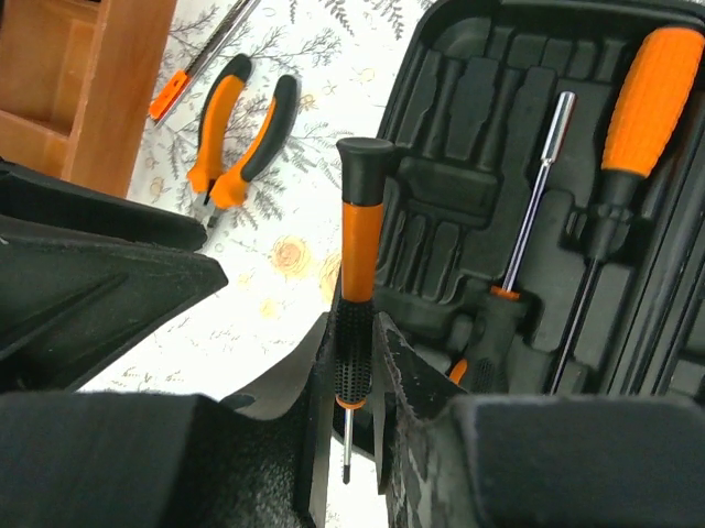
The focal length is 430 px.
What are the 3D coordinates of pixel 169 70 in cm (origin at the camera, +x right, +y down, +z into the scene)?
(-13.3, -14.1, 30.4)

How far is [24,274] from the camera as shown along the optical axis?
0.131m

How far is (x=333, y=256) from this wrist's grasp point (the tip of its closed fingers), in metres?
0.128

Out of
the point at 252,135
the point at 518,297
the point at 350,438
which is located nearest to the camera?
the point at 350,438

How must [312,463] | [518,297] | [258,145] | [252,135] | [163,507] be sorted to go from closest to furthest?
[163,507] < [312,463] < [518,297] < [258,145] < [252,135]

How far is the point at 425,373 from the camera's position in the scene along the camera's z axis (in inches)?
3.56

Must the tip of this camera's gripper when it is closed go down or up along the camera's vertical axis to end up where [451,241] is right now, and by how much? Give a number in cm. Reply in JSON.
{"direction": "up", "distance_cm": 3.3}

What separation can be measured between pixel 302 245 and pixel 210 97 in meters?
0.112

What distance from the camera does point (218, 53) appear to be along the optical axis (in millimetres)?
291

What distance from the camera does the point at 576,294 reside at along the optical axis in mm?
209

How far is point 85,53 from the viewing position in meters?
0.322

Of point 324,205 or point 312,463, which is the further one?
point 324,205

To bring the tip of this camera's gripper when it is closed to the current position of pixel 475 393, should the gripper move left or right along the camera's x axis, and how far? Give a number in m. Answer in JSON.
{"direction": "right", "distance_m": 0.060}

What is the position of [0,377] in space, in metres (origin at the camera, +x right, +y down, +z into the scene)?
(-0.110, 0.034, 0.132)

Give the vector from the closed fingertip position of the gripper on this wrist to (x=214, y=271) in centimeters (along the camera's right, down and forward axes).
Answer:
(-5.4, -1.8, 1.6)

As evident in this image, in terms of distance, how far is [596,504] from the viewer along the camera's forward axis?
0.094ft

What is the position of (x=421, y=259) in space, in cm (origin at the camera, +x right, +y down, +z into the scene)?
(3.5, -0.5, 23.2)

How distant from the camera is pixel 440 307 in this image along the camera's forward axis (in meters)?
0.242

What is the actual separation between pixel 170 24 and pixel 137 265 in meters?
0.236

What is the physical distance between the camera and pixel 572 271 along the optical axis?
0.209m

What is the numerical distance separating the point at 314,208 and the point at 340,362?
0.149 meters

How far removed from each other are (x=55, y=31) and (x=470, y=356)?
0.364 m

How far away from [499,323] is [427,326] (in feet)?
0.139

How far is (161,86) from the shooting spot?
30.7 centimetres

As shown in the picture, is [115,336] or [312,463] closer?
[312,463]

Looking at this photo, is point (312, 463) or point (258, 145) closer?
point (312, 463)

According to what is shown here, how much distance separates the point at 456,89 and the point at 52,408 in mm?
227
